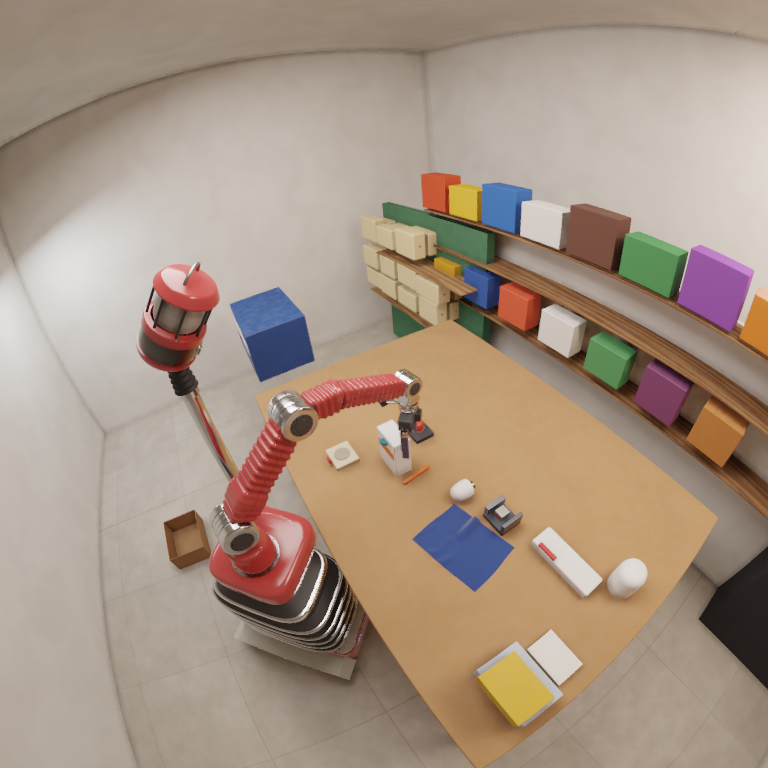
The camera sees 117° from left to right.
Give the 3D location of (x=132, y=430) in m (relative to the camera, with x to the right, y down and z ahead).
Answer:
(-2.294, 0.424, 2.883)

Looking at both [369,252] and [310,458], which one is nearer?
[310,458]

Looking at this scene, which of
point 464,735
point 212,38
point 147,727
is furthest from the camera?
point 212,38

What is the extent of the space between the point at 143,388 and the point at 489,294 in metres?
2.95

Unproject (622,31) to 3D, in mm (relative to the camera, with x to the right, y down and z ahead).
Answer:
(1336, -1974, 1119)

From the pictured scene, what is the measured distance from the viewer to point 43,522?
1419 millimetres

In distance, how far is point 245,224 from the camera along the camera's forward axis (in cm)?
269.3

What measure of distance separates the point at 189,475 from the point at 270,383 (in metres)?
1.12

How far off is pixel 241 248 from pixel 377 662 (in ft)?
9.83

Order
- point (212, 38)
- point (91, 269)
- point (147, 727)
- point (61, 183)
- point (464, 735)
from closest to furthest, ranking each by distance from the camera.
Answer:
point (464, 735), point (147, 727), point (212, 38), point (61, 183), point (91, 269)

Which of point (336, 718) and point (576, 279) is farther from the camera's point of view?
point (576, 279)

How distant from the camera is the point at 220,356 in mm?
3180

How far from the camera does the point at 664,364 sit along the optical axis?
134.7cm

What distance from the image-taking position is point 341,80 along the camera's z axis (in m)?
2.36

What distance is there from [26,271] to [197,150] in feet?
5.38

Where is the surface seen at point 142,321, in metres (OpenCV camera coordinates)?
(-0.533, -0.138, 0.705)

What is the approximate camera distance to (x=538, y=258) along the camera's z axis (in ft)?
6.43

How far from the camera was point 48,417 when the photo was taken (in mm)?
1915

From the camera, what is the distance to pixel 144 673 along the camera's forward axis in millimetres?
1313

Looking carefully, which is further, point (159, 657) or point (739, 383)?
point (159, 657)

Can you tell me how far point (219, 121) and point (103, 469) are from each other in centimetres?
294.3

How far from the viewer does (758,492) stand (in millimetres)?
1018

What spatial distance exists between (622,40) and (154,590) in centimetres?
422.2
